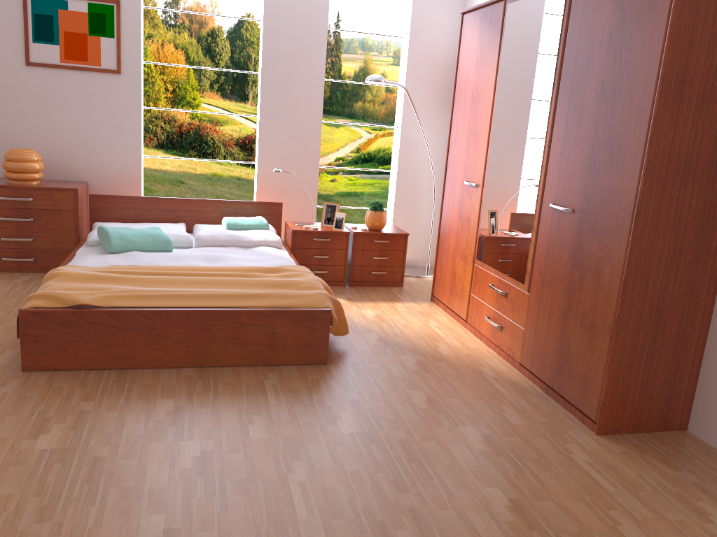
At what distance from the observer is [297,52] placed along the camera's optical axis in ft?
16.1

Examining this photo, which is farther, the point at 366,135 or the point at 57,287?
the point at 366,135

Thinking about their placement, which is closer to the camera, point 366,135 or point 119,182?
point 119,182

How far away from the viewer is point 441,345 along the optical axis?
3.62 m

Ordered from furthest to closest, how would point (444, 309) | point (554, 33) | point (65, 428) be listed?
point (444, 309) → point (554, 33) → point (65, 428)

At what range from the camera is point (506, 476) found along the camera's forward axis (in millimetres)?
2285

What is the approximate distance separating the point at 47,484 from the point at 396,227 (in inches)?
134

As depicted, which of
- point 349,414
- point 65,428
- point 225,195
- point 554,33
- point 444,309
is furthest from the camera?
point 225,195

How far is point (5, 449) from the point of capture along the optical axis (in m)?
2.20

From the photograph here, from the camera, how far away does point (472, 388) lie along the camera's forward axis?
3045mm

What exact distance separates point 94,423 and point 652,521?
81.3 inches

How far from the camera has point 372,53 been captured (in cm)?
690

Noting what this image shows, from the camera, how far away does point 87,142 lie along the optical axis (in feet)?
15.4

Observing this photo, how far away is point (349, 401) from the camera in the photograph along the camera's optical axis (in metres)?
2.80

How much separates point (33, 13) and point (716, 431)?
193 inches

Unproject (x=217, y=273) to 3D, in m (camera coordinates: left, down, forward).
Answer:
(0.79, 0.03, 3.46)

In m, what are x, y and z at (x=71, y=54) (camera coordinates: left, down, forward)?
(2.09, -1.56, 4.53)

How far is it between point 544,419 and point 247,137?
5180mm

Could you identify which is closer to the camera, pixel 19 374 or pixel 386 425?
pixel 386 425

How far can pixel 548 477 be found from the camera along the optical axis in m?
2.30

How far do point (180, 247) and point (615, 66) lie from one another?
115 inches

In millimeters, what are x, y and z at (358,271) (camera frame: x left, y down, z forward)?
(-3, 24, 4746)

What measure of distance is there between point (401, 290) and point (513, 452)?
7.81 ft
